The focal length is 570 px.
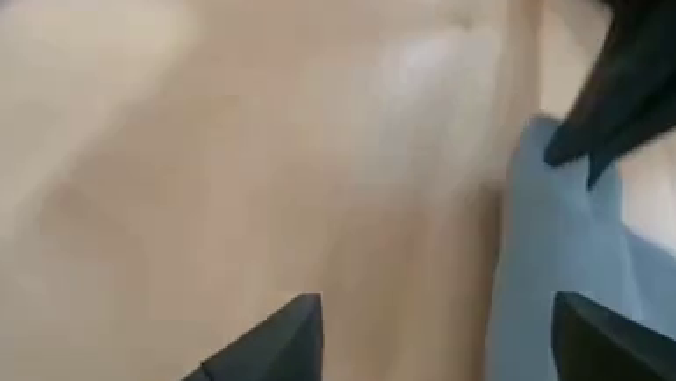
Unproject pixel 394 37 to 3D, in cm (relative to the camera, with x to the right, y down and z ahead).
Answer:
(2.6, -7.0, 26.3)

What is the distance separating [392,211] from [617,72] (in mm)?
87

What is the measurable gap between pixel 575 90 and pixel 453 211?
167 mm

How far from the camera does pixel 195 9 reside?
0.679 ft

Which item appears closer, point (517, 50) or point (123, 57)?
point (123, 57)

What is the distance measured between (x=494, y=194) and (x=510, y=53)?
0.399 ft

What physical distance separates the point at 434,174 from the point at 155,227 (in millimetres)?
108

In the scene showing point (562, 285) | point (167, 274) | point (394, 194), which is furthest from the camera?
point (394, 194)

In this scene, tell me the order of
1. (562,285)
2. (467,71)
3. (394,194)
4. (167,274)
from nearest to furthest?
(167,274)
(562,285)
(394,194)
(467,71)

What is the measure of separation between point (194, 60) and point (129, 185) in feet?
0.189

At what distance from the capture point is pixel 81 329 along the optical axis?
0.410ft

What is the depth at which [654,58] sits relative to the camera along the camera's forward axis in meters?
0.178

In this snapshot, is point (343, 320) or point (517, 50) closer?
point (343, 320)

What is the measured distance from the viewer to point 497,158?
0.801 ft

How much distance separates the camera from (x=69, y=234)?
137 millimetres

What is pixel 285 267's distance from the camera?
0.521 feet

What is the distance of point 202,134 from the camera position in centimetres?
17.4

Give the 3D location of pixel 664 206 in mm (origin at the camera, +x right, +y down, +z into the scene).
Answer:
(178, 8, 297)

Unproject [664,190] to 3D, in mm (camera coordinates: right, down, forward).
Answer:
(186, 0, 309)

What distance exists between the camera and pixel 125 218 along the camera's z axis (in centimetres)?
14.6

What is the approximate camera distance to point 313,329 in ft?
0.317

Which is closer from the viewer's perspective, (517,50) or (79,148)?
(79,148)

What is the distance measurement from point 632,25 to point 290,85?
0.117m
